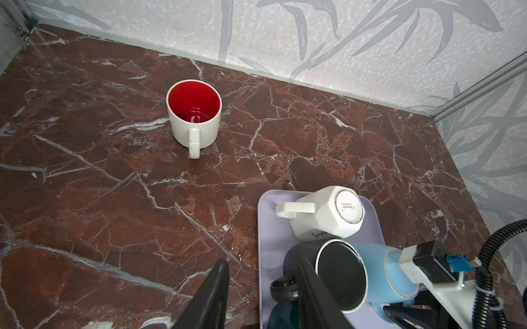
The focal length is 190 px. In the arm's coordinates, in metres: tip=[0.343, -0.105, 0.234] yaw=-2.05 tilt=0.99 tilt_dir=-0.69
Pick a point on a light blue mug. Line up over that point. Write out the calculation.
Light blue mug: pixel (390, 287)
Where the gripper would land: (216, 270)
Offset right in the picture ≈ 0.224 m
Offset up in the picture ≈ -0.020 m
Picture right, in the arm's axes = (cos(yaw), sin(yaw)) = (cos(-2.05), sin(-2.05)) = (-0.461, -0.887)
Picture up, in the arm's axes = (-sin(yaw), cos(yaw)) = (0.887, -0.461)
Move = offset right · picture right + offset up · picture up = 0.224 · (-0.461, -0.887) + (-0.020) · (0.887, -0.461) = (-0.121, -0.189) m
Target = tip + move = (0.343, -0.105) + (-0.121, -0.189) = (0.222, -0.294) m
Length of the move = √((-0.121)² + (-0.189)²) = 0.224 m
Lined up to begin with (within 0.02 m)? 0.224 ≥ 0.02, so no
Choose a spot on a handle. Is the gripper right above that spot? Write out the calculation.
Handle: pixel (286, 210)
Where the gripper would land: (216, 270)
Offset right in the picture ≈ 0.097 m
Offset up in the picture ≈ 0.078 m
Picture right, in the arm's axes = (cos(yaw), sin(yaw)) = (cos(-2.05), sin(-2.05)) = (-0.461, -0.887)
Picture up, in the arm's axes = (-sin(yaw), cos(yaw)) = (0.887, -0.461)
Move = offset right · picture right + offset up · picture up = 0.097 · (-0.461, -0.887) + 0.078 · (0.887, -0.461) = (0.024, -0.122) m
Target = tip + move = (0.343, -0.105) + (0.024, -0.122) = (0.367, -0.227) m
Length of the move = √(0.024² + (-0.122)²) = 0.124 m
Lined up (within 0.02 m)? 0.124 ≥ 0.02, so no
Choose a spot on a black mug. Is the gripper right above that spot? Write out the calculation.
Black mug: pixel (333, 257)
Where the gripper would land: (216, 270)
Offset right in the picture ≈ 0.144 m
Offset up in the picture ≈ 0.013 m
Picture right, in the arm's axes = (cos(yaw), sin(yaw)) = (cos(-2.05), sin(-2.05)) = (-0.461, -0.887)
Picture up, in the arm's axes = (-sin(yaw), cos(yaw)) = (0.887, -0.461)
Move = offset right · picture right + offset up · picture up = 0.144 · (-0.461, -0.887) + 0.013 · (0.887, -0.461) = (-0.055, -0.134) m
Target = tip + move = (0.343, -0.105) + (-0.055, -0.134) = (0.288, -0.239) m
Length of the move = √((-0.055)² + (-0.134)²) = 0.145 m
Lined up (within 0.02 m)? 0.145 ≥ 0.02, so no
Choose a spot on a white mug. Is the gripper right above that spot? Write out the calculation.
White mug: pixel (193, 97)
Where the gripper would land: (216, 270)
Offset right in the picture ≈ -0.074 m
Offset up in the picture ≈ 0.260 m
Picture right, in the arm's axes = (cos(yaw), sin(yaw)) = (cos(-2.05), sin(-2.05)) = (-0.461, -0.887)
Picture up, in the arm's axes = (-sin(yaw), cos(yaw)) = (0.887, -0.461)
Move = offset right · picture right + offset up · picture up = -0.074 · (-0.461, -0.887) + 0.260 · (0.887, -0.461) = (0.265, -0.054) m
Target = tip + move = (0.343, -0.105) + (0.265, -0.054) = (0.608, -0.159) m
Length of the move = √(0.265² + (-0.054)²) = 0.270 m
Lined up (within 0.02 m)? 0.270 ≥ 0.02, so no
